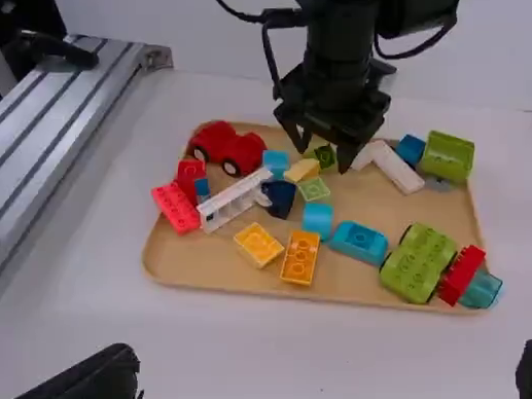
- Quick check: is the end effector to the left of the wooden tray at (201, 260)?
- no
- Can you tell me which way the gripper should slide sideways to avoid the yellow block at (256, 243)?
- right
